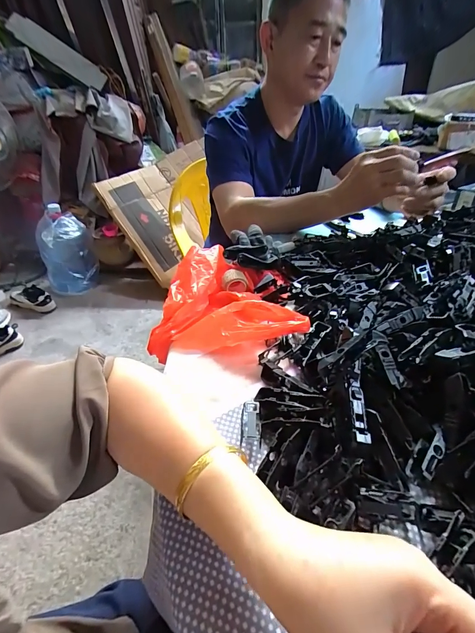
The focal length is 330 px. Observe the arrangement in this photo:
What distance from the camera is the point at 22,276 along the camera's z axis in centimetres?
229.6

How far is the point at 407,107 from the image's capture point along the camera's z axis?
6.922 ft

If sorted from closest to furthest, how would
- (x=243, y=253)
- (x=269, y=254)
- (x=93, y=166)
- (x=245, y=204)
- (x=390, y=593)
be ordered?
(x=390, y=593)
(x=243, y=253)
(x=269, y=254)
(x=245, y=204)
(x=93, y=166)

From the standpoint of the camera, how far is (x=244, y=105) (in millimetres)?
878

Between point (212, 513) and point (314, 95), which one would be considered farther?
point (314, 95)

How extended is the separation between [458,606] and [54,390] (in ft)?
0.879

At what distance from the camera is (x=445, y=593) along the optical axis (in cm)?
14.4

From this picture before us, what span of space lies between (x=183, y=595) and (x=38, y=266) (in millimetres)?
2601

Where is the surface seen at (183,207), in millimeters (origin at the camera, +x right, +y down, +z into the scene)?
(-348, -704, 2101)

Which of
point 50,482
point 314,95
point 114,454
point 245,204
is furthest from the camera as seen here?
point 314,95

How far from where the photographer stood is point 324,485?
0.243m

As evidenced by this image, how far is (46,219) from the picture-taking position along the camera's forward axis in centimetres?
197.4

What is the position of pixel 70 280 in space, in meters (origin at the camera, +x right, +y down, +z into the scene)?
(-1.094, -0.238, 2.135)

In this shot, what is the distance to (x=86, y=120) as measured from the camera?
7.647 feet

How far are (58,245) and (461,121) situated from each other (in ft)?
7.639

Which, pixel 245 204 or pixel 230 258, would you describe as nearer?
pixel 230 258

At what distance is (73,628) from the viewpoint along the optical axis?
0.353 meters

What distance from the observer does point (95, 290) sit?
7.119ft

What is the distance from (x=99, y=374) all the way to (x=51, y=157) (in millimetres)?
2731

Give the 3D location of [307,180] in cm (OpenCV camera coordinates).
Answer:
(21.8, -42.1, 101.1)

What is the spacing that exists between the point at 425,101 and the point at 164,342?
2.600m

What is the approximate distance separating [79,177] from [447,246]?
271.9 centimetres

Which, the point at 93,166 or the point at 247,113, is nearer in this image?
the point at 247,113
